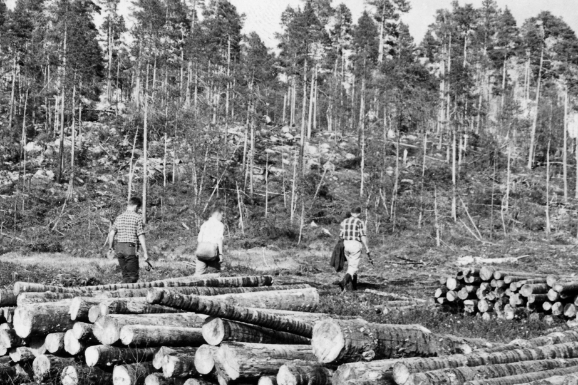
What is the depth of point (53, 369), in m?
5.832
